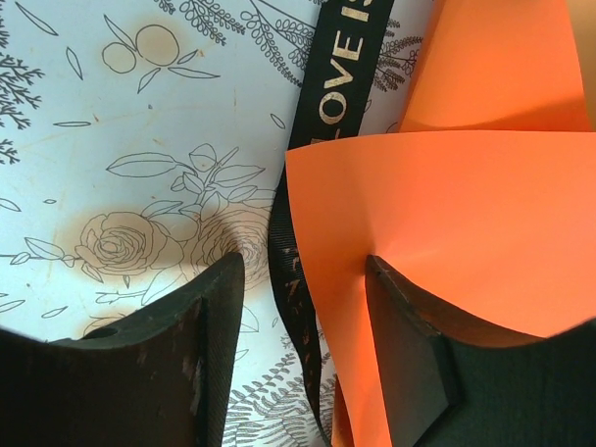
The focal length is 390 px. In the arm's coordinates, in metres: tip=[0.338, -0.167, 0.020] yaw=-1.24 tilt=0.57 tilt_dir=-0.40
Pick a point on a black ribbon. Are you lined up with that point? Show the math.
Black ribbon: at (353, 20)
Where the gripper would land: (303, 260)
Gap right in the image: about 0.020 m
Gap up in the image: about 0.084 m
Image right, in the arm's axes = (cos(yaw), sin(yaw)) = (cos(-1.24), sin(-1.24)) = (0.325, -0.946)
Image up, in the arm's axes = (-sin(yaw), cos(yaw)) = (0.946, 0.325)
Move = gap right * image right + gap up * image up = 0.020 * (0.325, -0.946) + 0.084 * (0.946, 0.325) = (0.086, 0.008) m
Target = tip + move = (0.338, -0.167) + (0.086, 0.008) = (0.424, -0.159) m
Length of the move = sqrt(0.086^2 + 0.008^2) = 0.086 m
Lined up (within 0.02 m)? 0.086 >= 0.02, so no
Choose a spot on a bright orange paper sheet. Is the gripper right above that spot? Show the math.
Bright orange paper sheet: at (496, 221)
Where the gripper would land: (303, 260)
Gap right in the image: about 0.079 m
Gap up in the image: about 0.009 m
Image right, in the arm's axes = (cos(yaw), sin(yaw)) = (cos(-1.24), sin(-1.24)) = (0.325, -0.946)
Image up, in the arm's axes = (-sin(yaw), cos(yaw)) = (0.946, 0.325)
Move = gap right * image right + gap up * image up = 0.079 * (0.325, -0.946) + 0.009 * (0.946, 0.325) = (0.034, -0.072) m
Target = tip + move = (0.338, -0.167) + (0.034, -0.072) = (0.372, -0.239) m
Length of the move = sqrt(0.034^2 + (-0.072)^2) = 0.080 m
Lined up (within 0.02 m)? 0.080 >= 0.02, so no
